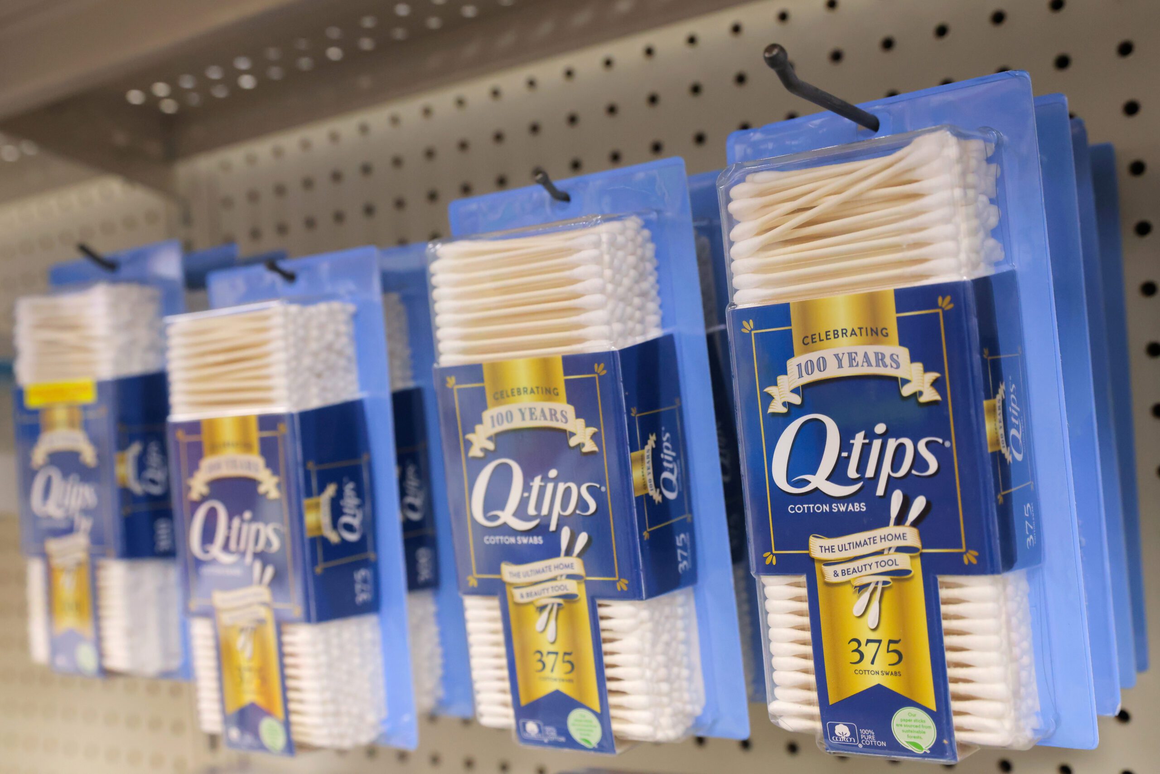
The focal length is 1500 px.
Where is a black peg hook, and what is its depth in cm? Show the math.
Position in the image: (812, 90)
Edge pixels: (762, 54), (877, 130)
Size in the image = sqrt((877 - 762)^2 + (130 - 54)^2) = 138 px
Real size: about 4.6 cm
Depth = focal length * real size / size in the image = 1500 * 4.6 / 138 = 50.0 cm
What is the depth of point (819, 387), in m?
0.506
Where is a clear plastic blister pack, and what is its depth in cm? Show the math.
Position in the image: (904, 428)
Edge pixels: (876, 104), (936, 758)
Size in the image = sqrt((936 - 876)^2 + (758 - 104)^2) = 657 px
Real size: about 22.1 cm
Depth = focal length * real size / size in the image = 1500 * 22.1 / 657 = 50.5 cm
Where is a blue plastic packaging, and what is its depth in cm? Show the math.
Position in the image: (1038, 351)
Edge pixels: (931, 90), (1094, 745)
Size in the image = sqrt((1094 - 931)^2 + (745 - 90)^2) = 675 px
Real size: about 22.9 cm
Depth = focal length * real size / size in the image = 1500 * 22.9 / 675 = 50.9 cm
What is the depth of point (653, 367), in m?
0.569
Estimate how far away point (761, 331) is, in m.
0.514
